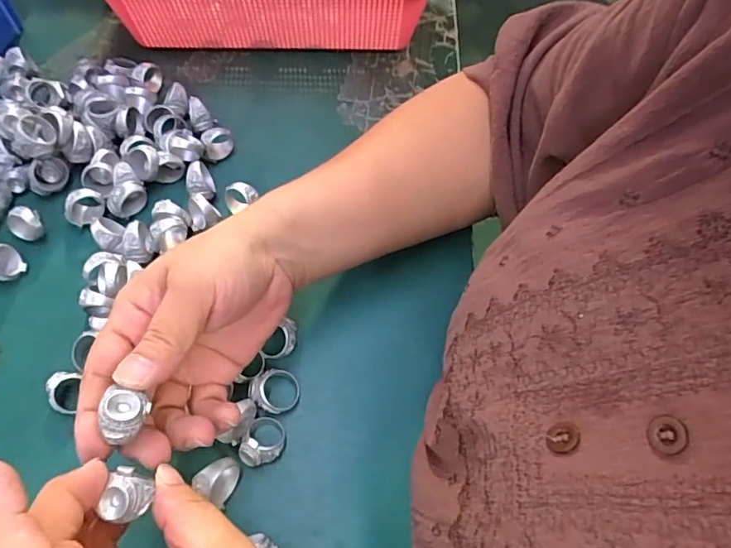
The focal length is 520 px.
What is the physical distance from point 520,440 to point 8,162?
385 mm

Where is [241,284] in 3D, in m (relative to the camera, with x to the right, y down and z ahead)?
(-0.060, 0.005, 0.248)

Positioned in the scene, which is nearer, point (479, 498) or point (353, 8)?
point (479, 498)

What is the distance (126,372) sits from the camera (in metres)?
0.222

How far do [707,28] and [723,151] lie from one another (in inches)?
2.11

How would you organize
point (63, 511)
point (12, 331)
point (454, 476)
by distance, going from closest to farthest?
1. point (63, 511)
2. point (454, 476)
3. point (12, 331)

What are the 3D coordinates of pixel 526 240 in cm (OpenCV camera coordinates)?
(7.7, -1.6, 25.1)

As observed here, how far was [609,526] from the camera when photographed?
0.175m

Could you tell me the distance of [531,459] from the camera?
0.204 m

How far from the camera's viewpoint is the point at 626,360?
195 mm

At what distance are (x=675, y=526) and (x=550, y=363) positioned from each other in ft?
0.229

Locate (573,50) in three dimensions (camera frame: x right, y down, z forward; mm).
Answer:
(111, -120, 283)

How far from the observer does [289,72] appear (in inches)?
17.85

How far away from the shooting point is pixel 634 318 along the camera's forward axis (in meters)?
0.198

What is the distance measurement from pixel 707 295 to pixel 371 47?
1.194ft

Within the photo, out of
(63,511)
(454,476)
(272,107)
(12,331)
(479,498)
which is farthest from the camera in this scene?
(272,107)

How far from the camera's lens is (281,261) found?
0.279 metres

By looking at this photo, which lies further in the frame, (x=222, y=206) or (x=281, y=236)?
(x=222, y=206)

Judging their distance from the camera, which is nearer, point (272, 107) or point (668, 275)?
point (668, 275)

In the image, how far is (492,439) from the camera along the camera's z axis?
0.725 ft

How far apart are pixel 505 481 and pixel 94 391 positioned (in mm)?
180

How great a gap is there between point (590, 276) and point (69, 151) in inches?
14.19

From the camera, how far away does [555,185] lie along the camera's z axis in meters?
0.248
